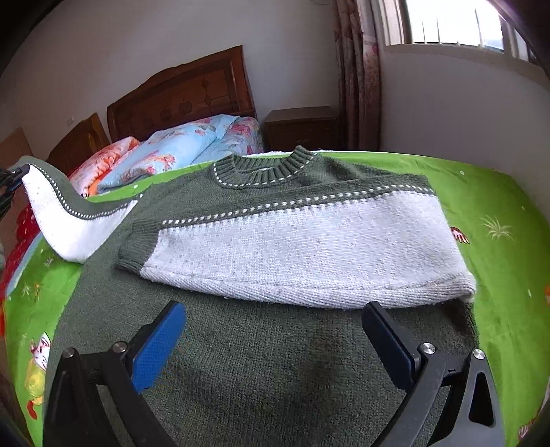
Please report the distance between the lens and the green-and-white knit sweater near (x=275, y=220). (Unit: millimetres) Depth: 197 mm.
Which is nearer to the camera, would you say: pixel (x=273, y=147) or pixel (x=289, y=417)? Pixel (x=289, y=417) is closer to the camera.
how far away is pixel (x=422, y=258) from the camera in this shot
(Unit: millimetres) 133 mm, roughly.
